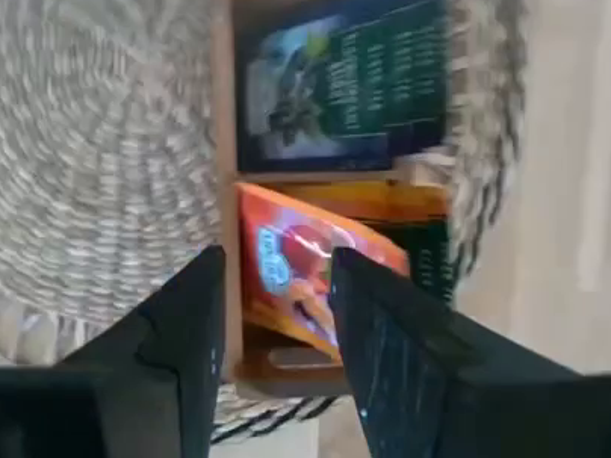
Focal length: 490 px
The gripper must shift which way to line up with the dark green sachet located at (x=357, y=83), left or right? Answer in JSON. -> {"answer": "right"}
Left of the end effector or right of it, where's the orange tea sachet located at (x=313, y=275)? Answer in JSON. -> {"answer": "right"}
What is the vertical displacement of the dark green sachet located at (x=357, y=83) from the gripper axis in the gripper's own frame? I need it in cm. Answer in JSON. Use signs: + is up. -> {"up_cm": 3.3}
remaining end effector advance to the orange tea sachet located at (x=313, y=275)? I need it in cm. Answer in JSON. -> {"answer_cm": 6.1}
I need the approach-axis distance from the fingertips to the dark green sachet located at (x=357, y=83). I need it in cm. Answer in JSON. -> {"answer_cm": 9.0}
